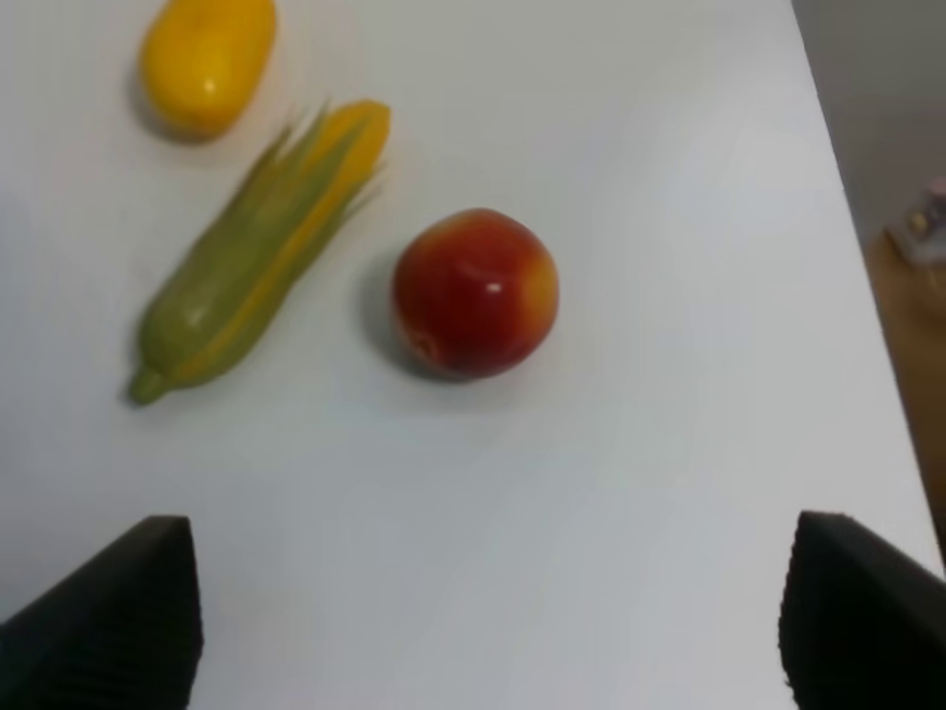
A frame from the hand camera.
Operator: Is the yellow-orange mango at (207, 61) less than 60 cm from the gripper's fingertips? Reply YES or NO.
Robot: YES.
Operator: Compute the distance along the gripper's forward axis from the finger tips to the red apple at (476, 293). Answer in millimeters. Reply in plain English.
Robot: Along the gripper's pointing direction, the red apple at (476, 293) lies ahead of the fingertips by 271 mm.
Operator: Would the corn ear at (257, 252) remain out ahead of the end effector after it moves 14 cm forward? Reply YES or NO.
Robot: YES.
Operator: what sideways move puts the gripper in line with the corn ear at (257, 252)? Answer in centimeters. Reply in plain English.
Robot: Taken left-right from the claw, the corn ear at (257, 252) is located 9.5 cm to the left.
